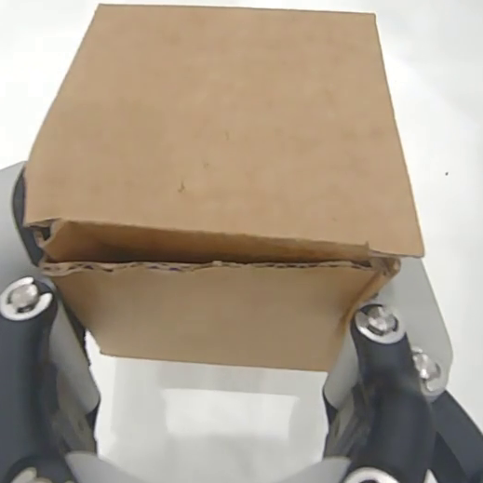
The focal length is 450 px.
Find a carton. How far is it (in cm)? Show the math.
Location: (221, 137)
Opposite edges: (25, 178), (413, 195)
Size in the image = sqrt((413 - 25)**2 + (195 - 178)**2) = 388 px
Actual size ~ 7.8 cm
Depth = focal length * actual size / size in the image = 450 * 7.8 / 388 = 9.0 cm
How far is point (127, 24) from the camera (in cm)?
12.0
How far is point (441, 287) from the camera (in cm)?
21.0
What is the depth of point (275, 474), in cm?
18.0
